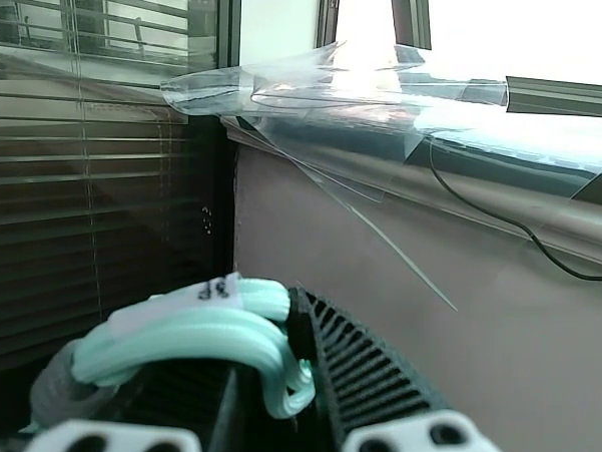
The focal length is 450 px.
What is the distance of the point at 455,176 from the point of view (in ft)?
1.242

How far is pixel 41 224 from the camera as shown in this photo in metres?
0.504

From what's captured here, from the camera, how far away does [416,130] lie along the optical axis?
1.338 ft

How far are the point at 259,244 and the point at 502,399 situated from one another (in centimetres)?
35.2

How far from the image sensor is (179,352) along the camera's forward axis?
99mm

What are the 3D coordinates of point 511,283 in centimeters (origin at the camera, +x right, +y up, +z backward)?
(17.8, -4.8, -38.7)

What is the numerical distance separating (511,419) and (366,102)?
33.8cm

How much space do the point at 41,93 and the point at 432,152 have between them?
39.0 centimetres

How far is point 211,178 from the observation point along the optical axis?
0.636m

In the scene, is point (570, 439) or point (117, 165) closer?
point (570, 439)

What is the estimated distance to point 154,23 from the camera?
0.504 meters

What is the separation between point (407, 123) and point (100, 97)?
33.3 cm

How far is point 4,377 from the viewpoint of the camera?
52.5 centimetres

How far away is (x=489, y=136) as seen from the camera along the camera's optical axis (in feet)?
1.267

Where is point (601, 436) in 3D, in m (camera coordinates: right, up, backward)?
(0.247, -0.173, -0.372)

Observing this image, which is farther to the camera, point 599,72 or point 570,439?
point 599,72

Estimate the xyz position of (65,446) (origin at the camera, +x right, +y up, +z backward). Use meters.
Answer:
(-0.037, -0.034, -0.071)

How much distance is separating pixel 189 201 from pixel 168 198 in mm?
33

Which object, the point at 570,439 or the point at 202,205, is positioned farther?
the point at 202,205

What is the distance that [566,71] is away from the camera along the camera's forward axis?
0.599 metres

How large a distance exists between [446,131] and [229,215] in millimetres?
358
